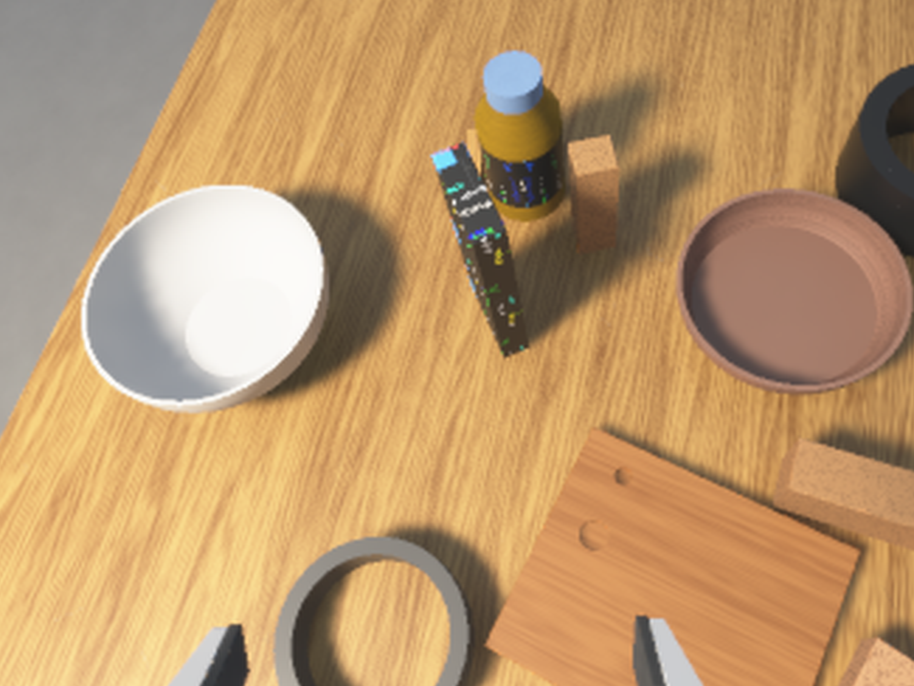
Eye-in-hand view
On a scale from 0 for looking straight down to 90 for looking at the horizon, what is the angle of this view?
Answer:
25 deg.
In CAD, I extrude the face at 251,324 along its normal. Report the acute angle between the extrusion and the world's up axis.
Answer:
0 deg.
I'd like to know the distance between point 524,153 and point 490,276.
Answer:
9.5 centimetres.
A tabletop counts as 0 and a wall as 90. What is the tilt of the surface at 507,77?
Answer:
1 deg.
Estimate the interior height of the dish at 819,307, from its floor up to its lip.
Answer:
2.3 centimetres.
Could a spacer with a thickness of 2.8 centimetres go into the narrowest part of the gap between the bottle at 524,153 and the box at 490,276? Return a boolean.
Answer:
True
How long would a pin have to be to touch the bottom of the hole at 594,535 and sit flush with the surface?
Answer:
0.3 centimetres.
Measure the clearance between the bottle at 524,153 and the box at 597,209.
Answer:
1.5 centimetres.
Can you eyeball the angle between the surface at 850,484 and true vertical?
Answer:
90 deg.
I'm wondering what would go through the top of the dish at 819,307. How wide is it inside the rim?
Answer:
11.6 centimetres.
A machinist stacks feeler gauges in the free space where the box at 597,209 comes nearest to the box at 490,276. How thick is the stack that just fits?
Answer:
5.1 centimetres.
